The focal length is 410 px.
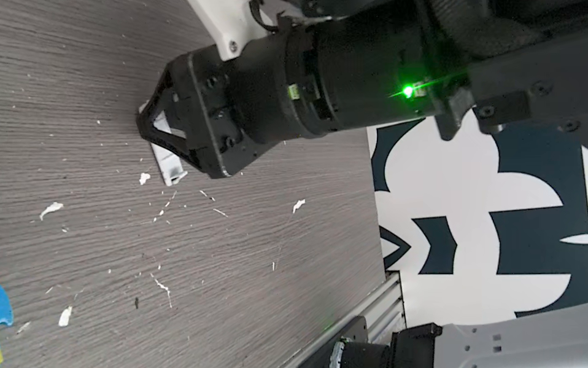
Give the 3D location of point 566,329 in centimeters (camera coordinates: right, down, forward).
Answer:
(21.6, 11.1, 35.9)

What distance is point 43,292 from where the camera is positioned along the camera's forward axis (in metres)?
0.216

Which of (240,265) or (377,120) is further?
(240,265)

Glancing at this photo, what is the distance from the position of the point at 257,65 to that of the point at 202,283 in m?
0.186

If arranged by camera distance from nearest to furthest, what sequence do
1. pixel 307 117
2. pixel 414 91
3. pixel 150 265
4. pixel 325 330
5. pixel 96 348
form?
pixel 414 91 < pixel 307 117 < pixel 96 348 < pixel 150 265 < pixel 325 330

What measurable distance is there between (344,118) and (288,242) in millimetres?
269

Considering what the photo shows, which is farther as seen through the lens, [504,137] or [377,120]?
[504,137]

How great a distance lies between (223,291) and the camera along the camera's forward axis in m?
0.359

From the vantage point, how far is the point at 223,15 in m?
0.240

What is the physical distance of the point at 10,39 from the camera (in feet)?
0.719

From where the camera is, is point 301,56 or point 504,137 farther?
point 504,137

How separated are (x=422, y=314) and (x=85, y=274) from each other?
2.236 ft

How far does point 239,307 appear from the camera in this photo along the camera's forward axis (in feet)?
1.225

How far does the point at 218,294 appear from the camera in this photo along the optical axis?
352 mm

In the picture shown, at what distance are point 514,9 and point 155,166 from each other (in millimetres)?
236

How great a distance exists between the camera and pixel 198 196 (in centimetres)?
34.4

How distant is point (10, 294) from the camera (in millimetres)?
200

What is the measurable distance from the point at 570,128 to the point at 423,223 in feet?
2.014

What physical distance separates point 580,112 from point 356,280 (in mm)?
484

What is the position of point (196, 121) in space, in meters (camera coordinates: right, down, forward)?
(-0.054, -0.032, 0.222)

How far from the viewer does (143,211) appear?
11.38 inches

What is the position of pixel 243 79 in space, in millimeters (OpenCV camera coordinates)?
(-29, -53, 229)

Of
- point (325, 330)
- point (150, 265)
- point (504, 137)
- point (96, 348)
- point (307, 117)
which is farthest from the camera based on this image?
point (504, 137)
